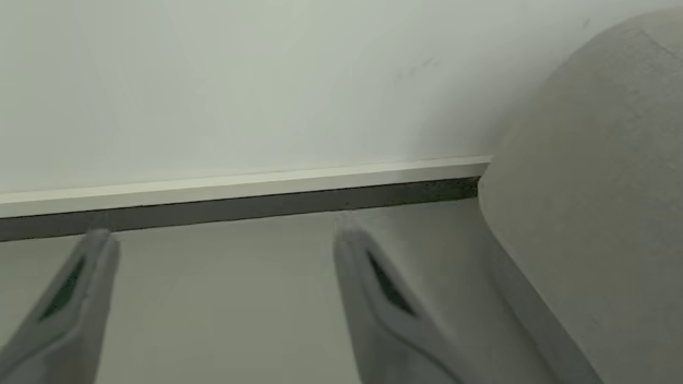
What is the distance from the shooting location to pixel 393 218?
28.93 inches

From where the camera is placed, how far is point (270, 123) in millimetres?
590

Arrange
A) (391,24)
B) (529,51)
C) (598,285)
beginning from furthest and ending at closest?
(529,51) > (391,24) > (598,285)

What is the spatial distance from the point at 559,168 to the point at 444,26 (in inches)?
7.46

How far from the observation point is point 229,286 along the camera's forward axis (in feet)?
1.936

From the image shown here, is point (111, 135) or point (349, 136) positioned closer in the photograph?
point (111, 135)

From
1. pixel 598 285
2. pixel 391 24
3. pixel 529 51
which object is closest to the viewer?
pixel 598 285

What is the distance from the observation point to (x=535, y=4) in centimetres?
61.9

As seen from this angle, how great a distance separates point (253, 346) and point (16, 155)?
31.5cm

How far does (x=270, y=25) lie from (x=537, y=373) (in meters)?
0.442

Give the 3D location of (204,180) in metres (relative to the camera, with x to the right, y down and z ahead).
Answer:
(-0.158, -0.014, 0.606)

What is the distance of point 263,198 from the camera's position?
0.659 metres

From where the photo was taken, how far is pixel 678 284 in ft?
1.394

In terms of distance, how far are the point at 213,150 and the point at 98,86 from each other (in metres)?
0.149

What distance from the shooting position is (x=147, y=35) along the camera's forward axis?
466 mm

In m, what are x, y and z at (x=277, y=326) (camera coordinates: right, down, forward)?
(-0.067, 0.144, 0.566)

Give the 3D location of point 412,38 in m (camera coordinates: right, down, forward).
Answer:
(0.071, -0.159, 0.587)

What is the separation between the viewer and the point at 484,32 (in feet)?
2.030

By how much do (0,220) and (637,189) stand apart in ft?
1.973

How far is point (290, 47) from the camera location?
537 mm

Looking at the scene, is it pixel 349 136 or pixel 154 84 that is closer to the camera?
pixel 154 84

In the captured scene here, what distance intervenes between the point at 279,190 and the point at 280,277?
0.107 metres
